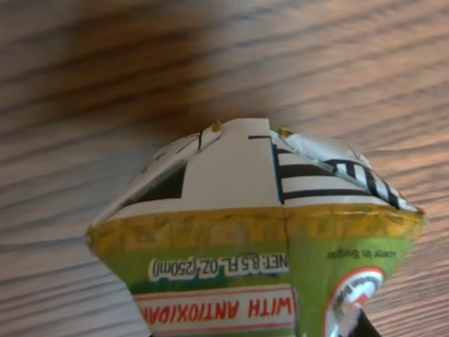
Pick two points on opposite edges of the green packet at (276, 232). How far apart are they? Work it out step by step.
Real size ≈ 6.1 cm
Endpoints: (89, 230), (418, 234)
Size in pixels = √((418 - 89)² + (234 - 230)²) = 329 px
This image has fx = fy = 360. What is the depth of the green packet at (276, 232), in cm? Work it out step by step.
Depth = focal length × real size / size in pixels = 360 × 6.1 / 329 = 6.7 cm
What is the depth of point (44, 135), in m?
0.102
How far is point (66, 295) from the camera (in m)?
0.123
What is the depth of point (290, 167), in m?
0.072
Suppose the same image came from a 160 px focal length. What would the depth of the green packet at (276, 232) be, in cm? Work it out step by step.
Depth = focal length × real size / size in pixels = 160 × 6.1 / 329 = 3.0 cm
